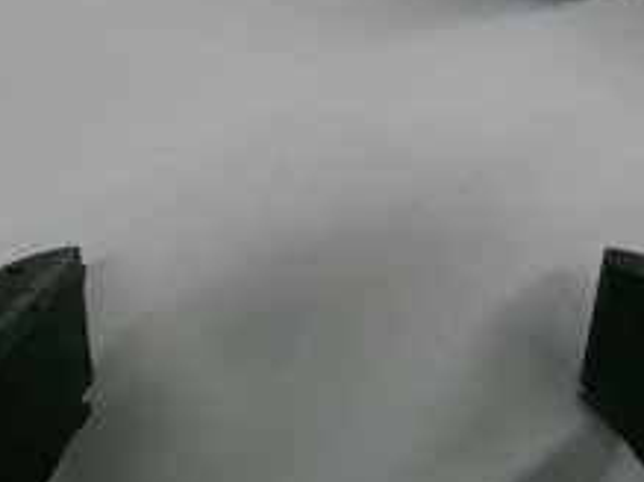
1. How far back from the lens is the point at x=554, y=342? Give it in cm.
11.7 cm
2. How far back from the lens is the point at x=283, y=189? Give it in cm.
13.0 cm
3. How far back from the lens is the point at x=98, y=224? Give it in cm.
12.3 cm
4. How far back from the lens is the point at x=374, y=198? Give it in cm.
12.9 cm
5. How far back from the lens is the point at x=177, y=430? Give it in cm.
10.6 cm
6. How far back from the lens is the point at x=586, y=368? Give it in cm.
10.0 cm
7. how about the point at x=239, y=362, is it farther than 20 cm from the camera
no
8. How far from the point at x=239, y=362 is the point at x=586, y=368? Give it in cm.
5.6 cm
